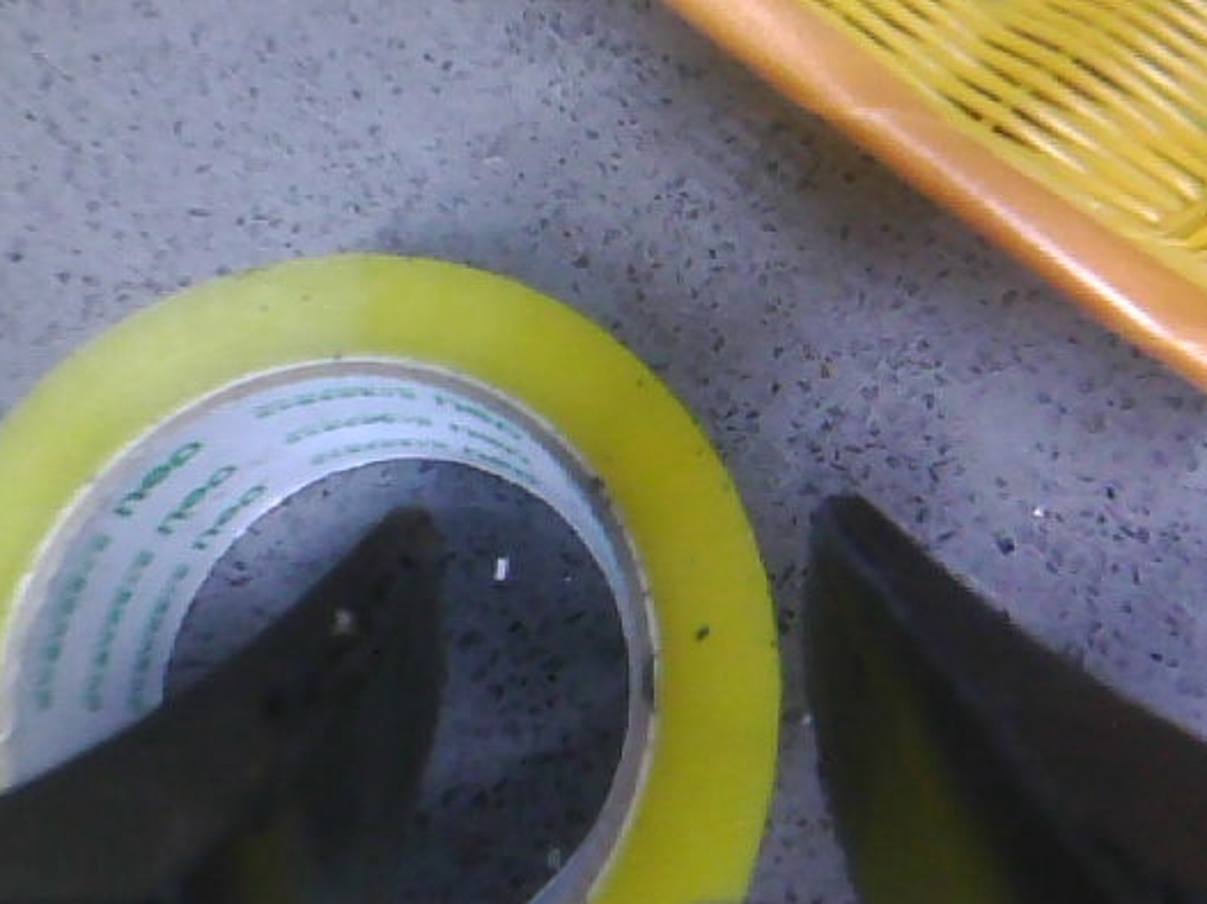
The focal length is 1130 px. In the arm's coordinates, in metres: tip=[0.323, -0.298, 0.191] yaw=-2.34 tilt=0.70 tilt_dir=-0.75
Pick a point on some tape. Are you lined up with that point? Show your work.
Tape: pixel (292, 372)
Going straight down, the gripper lands at: (610, 650)
Error right in the picture ≈ -0.043 m
Error up in the picture ≈ 0.035 m
Picture right, in the arm's axes = (cos(yaw), sin(yaw)) = (cos(-2.34), sin(-2.34)) = (-0.696, -0.718)
Picture up, in the arm's axes = (-sin(yaw), cos(yaw)) = (0.718, -0.696)
Move = error right × picture right + error up × picture up = -0.043 × (-0.696, -0.718) + 0.035 × (0.718, -0.696) = (0.055, 0.007) m
Goal = tip + move = (0.323, -0.298) + (0.055, 0.007) = (0.378, -0.291) m
Length of the move = √(0.055² + 0.007²) = 0.055 m
Lined up (within 0.02 m)? 0.055 ≥ 0.02, so no
